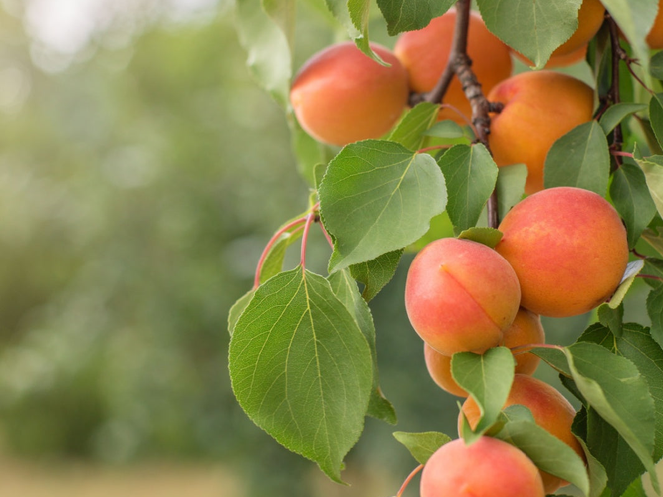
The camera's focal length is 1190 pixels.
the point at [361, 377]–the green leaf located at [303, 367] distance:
2.3 centimeters.
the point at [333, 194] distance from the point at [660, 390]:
14.0 centimeters.
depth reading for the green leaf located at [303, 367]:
45.1 centimeters.
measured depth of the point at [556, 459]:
39.8 centimeters.
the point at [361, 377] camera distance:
44.6 centimeters.
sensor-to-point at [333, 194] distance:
43.7 centimeters.
